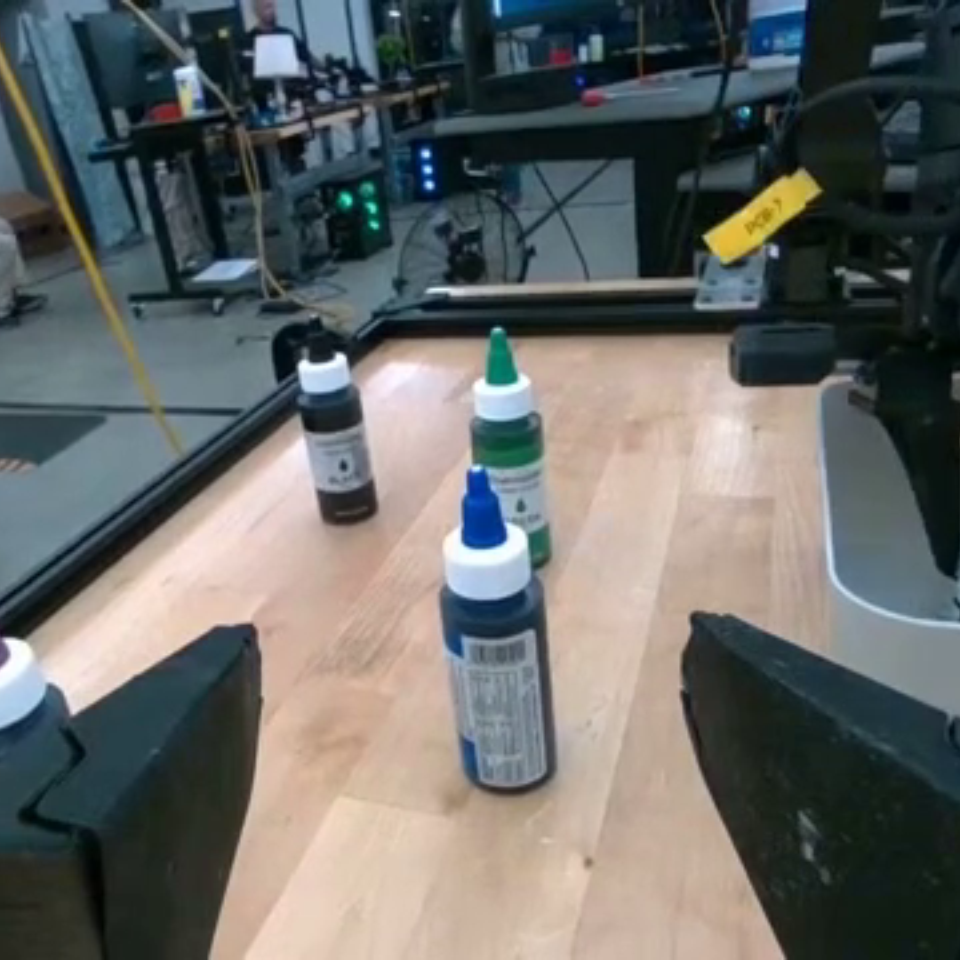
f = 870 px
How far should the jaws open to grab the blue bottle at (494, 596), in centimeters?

Just about 3.2 cm.

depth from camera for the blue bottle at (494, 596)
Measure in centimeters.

It's roughly 27.3 cm from the lens.

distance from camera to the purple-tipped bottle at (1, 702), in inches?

Around 9.9 in.

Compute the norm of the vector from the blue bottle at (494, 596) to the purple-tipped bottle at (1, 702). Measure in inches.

My estimate is 5.9 in.

